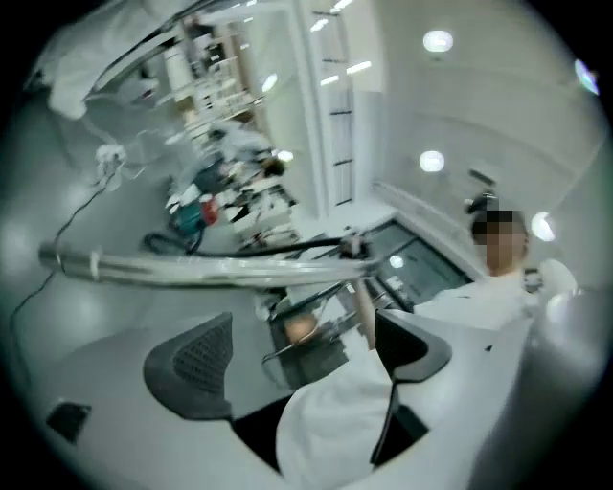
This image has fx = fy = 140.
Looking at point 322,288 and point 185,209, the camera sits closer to point 185,209.
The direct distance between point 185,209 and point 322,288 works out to 3.08m.
